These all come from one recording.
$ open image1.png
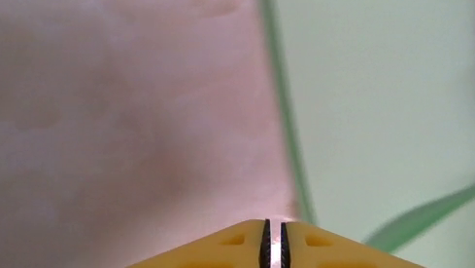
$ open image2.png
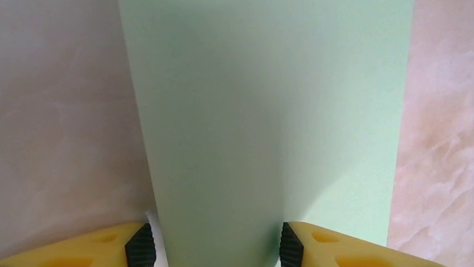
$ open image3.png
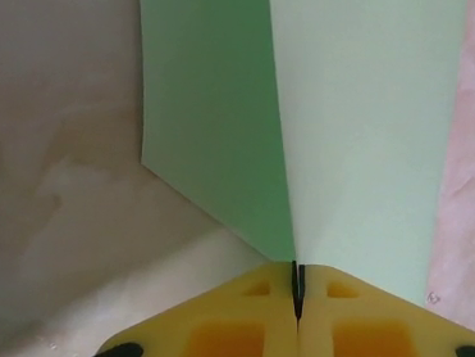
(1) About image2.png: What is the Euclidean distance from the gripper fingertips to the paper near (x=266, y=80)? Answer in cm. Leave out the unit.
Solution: 4.7
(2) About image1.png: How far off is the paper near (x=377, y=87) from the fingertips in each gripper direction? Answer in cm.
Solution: right 3.8 / up 1.3 / forward 6.3
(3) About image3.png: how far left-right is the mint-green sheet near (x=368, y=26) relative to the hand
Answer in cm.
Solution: right 1.6
